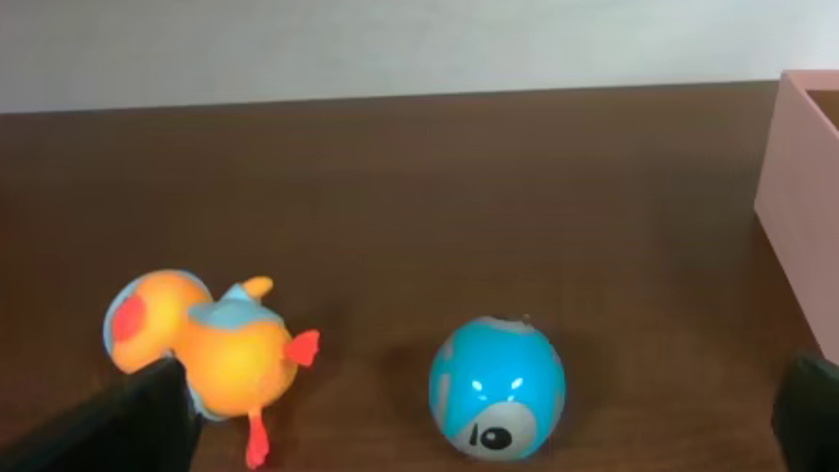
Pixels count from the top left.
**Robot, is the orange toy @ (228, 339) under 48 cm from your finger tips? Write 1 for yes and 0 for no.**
1

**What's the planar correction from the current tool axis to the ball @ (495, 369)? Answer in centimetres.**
The sideways and vertical offset from the gripper's axis to the ball @ (495, 369) is 0.2 cm right and 10.6 cm down.

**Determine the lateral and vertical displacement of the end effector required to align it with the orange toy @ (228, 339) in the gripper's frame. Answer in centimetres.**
Move the gripper 11.8 cm left and 11.5 cm down.

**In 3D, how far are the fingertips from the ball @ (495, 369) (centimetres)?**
15.5 cm, roughly.

